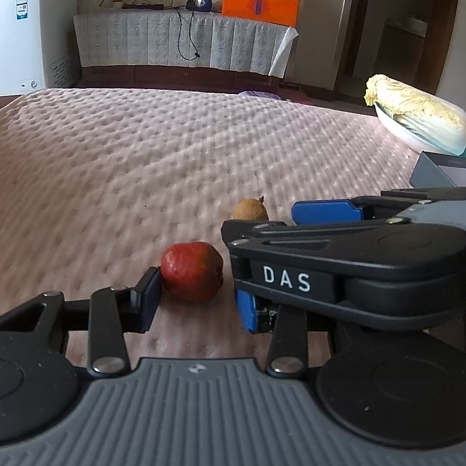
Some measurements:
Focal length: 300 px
Question: Compare the depth of the white freezer at (1, 28) and the red fruit at (192, 271). Which is farther?
Answer: white freezer

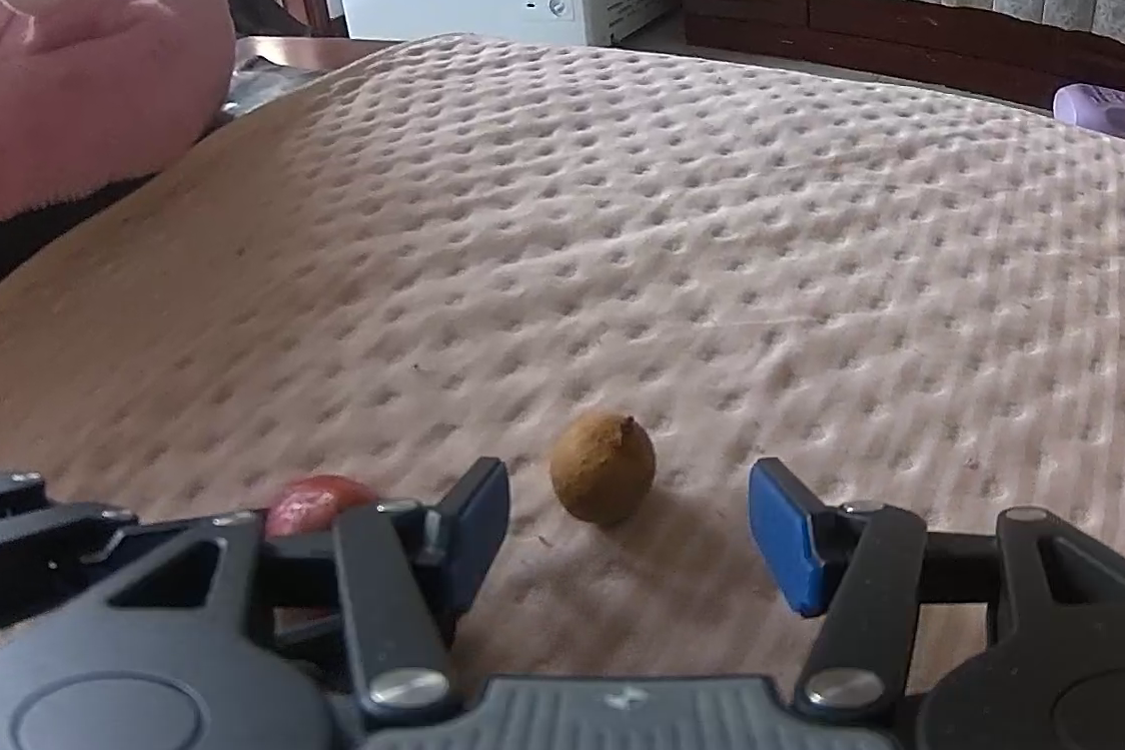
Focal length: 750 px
Question: Compare the depth of the small brown round fruit at (604, 469) and the pink plush toy at (68, 78). Which is farther?
Answer: pink plush toy

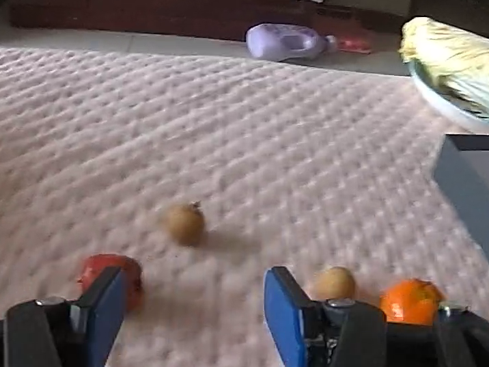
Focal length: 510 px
Question: Compare the depth of the orange mandarin at (411, 302) and the cabbage at (481, 80). Which is farther?
Answer: cabbage

